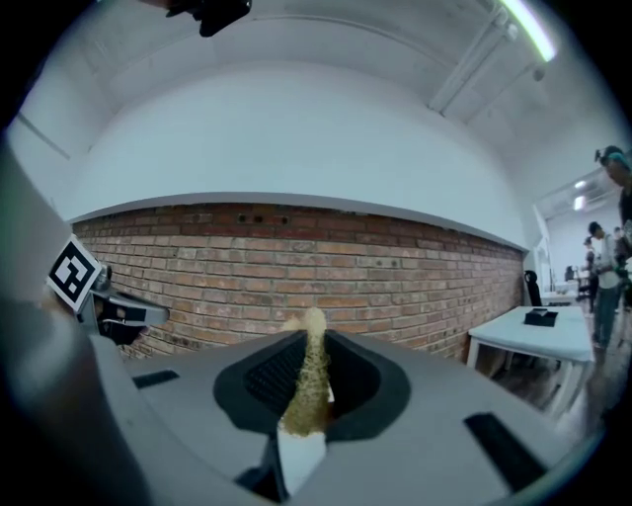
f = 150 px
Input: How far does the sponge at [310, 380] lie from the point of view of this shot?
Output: Around 3.5 in
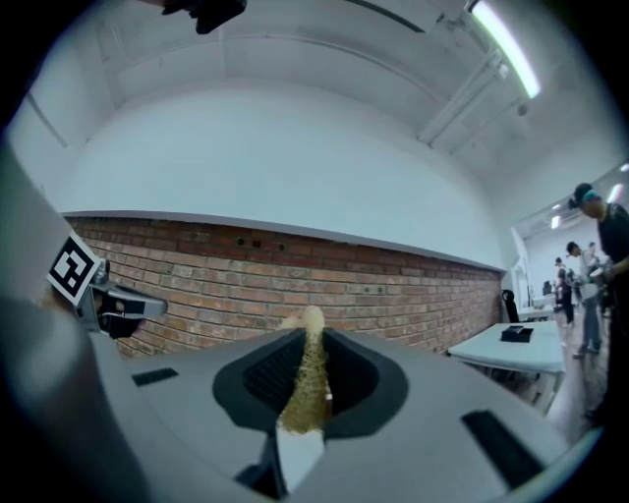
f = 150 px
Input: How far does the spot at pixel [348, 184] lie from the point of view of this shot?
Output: Around 28.1 in
